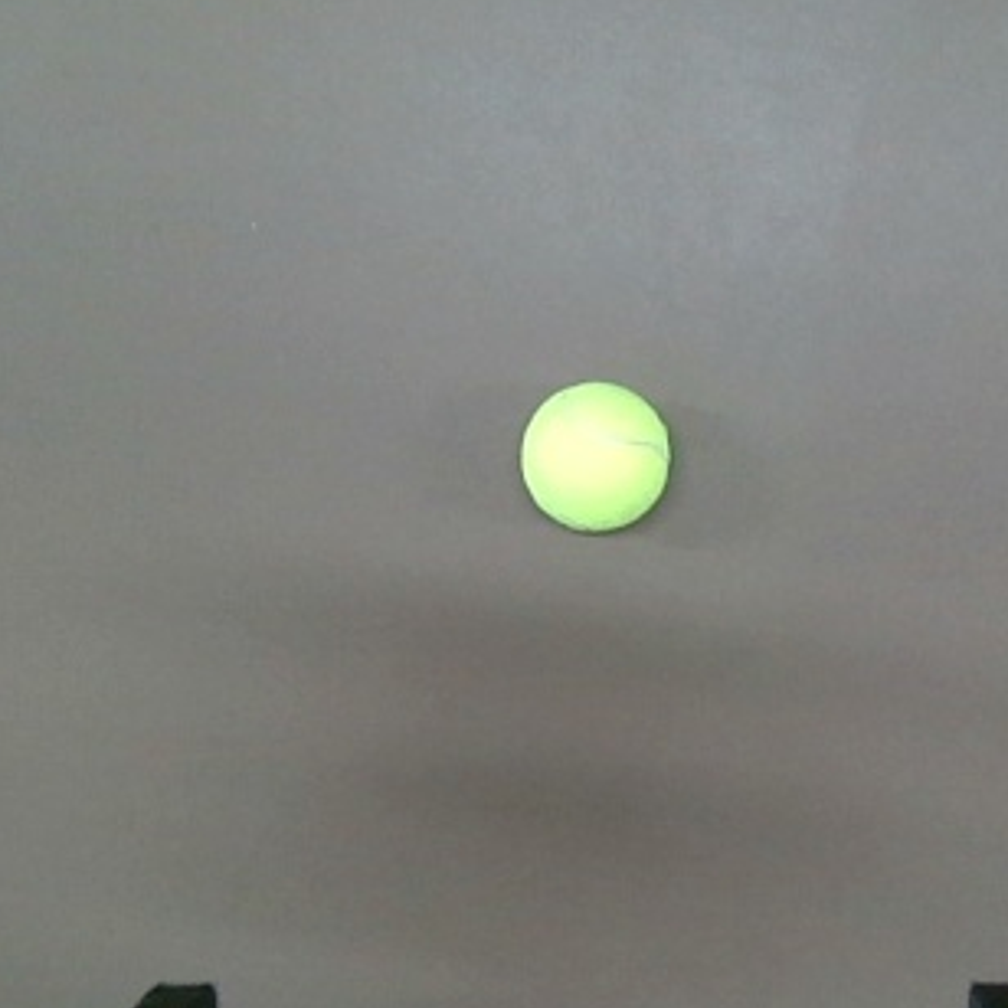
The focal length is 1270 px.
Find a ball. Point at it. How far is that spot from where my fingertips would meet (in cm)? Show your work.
Where the fingertips would meet: at (598, 1004), depth ~ 16.4 cm
Ball: at (597, 456), depth ~ 54.6 cm
Ahead = object depth - fingertip depth = 54.6 - 16.4 = 38.2 cm
Right of the fingertips ~ -2.4 cm
Down from the fingertips ~ -9.2 cm
Total distance = sqrt(ahead**2 + right**2 + down**2) = sqrt(38.2**2 + (-2.4)**2 + (-9.2)**2) = 39.4 cm
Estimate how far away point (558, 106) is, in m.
0.580
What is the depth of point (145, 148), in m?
0.585
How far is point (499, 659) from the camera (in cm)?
61.8
